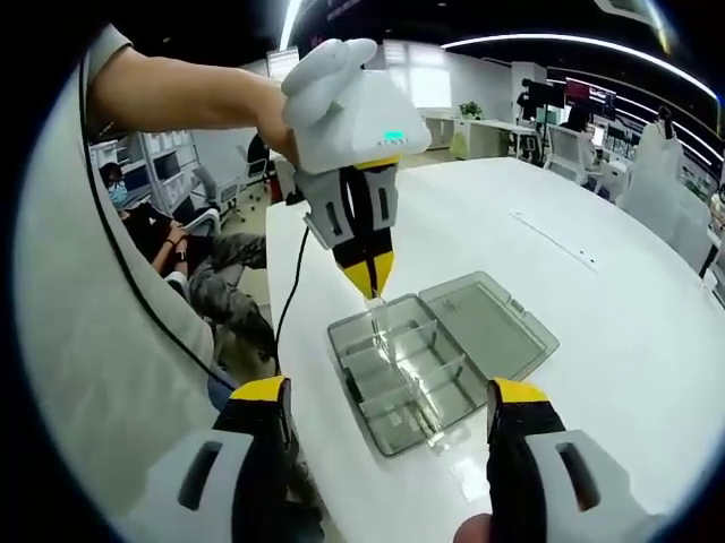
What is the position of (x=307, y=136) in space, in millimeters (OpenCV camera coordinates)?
(-37, -71, 102)

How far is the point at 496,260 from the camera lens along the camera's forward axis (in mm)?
399

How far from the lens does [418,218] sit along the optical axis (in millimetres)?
543

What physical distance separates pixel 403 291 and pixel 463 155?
13.242 feet

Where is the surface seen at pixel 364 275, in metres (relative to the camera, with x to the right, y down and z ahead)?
(-0.015, 0.000, 0.208)

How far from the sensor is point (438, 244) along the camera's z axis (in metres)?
0.452

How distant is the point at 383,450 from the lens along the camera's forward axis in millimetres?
160

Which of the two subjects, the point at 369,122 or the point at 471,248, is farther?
the point at 471,248

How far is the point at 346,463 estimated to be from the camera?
18.5 cm

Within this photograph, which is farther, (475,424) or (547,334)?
(547,334)

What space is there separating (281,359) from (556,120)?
4439 millimetres

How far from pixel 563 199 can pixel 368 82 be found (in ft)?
2.717

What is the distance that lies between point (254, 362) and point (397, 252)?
1078mm

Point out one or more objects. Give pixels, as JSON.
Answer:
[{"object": "box", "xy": [374, 428]}, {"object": "seated person", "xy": [170, 238]}, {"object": "black cable", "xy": [289, 300]}, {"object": "divider", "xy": [381, 322]}]

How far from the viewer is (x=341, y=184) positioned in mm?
170

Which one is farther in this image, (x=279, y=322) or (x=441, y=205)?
(x=441, y=205)

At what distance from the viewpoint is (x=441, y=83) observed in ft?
12.269

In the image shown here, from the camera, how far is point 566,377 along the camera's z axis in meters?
0.214
